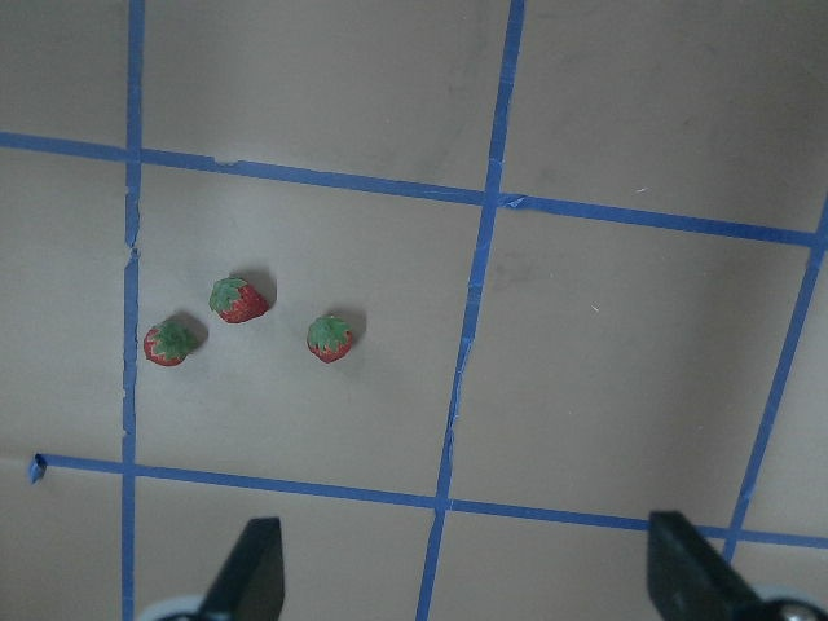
<question>How far laterally do the gripper fingers have to travel to be aligned with the strawberry at (237, 303)?
Options: left by 13.3 centimetres | right by 13.3 centimetres</question>
<answer>left by 13.3 centimetres</answer>
<question>How far should the end effector advance along its axis to be level with the strawberry at (237, 303)?
Options: 38.4 centimetres | 24.2 centimetres</question>
<answer>24.2 centimetres</answer>
